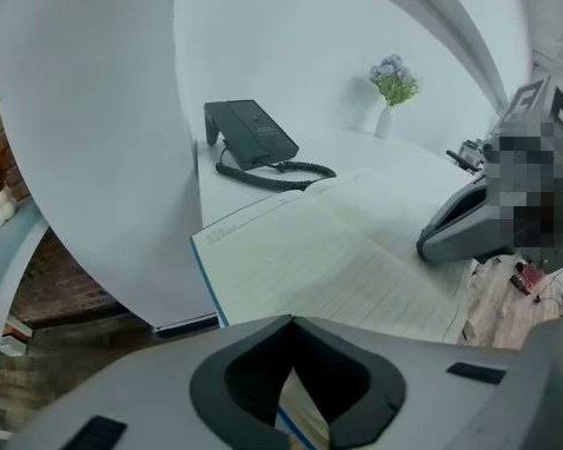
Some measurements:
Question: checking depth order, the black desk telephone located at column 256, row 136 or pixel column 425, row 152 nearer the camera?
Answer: The black desk telephone located at column 256, row 136.

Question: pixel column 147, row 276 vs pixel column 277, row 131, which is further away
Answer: Pixel column 147, row 276.

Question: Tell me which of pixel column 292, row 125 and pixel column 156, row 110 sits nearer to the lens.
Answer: Pixel column 156, row 110.

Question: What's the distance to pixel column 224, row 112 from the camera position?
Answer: 30.6cm.

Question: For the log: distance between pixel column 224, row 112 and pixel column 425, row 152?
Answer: 66.8cm.

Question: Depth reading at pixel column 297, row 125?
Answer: 54.2cm.

